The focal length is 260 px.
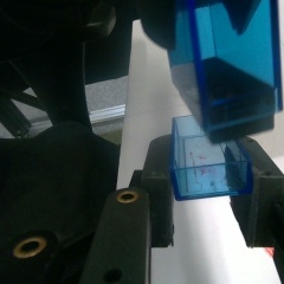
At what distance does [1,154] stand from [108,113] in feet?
3.433

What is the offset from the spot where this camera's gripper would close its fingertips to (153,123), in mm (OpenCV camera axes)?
(-12, -27, 151)

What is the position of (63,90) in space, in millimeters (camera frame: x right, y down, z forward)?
(-116, -78, 407)

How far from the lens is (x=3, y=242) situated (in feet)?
0.713

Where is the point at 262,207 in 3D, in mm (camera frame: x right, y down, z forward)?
(35, 19, 71)

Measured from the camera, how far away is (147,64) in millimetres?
342

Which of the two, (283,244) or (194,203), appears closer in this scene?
(283,244)

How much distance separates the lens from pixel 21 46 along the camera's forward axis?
1.152 ft

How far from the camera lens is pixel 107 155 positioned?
31.0 centimetres

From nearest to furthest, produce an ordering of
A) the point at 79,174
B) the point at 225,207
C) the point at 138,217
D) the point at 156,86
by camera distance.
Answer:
1. the point at 138,217
2. the point at 225,207
3. the point at 79,174
4. the point at 156,86

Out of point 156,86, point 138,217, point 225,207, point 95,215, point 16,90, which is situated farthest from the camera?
point 16,90

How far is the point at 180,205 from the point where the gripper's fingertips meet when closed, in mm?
88

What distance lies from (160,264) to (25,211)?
14.2cm

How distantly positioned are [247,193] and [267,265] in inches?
4.02

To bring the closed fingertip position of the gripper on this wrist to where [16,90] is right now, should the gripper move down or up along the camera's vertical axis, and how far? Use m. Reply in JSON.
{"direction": "up", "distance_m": 0.240}

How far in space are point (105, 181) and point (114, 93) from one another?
1.216 meters

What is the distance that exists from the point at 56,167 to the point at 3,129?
1108 mm

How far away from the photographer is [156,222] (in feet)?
0.259

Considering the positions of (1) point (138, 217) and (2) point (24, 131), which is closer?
(1) point (138, 217)

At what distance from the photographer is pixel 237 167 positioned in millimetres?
74

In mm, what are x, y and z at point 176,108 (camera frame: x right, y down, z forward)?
(37, -35, 266)

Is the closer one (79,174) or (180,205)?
(180,205)

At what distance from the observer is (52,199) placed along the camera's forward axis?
258 mm

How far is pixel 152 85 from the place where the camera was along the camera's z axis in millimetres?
306

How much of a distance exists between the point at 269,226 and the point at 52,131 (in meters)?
0.290

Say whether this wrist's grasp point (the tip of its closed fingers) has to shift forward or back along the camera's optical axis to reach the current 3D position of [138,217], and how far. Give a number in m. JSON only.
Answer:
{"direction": "back", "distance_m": 0.045}

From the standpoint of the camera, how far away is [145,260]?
0.170 feet
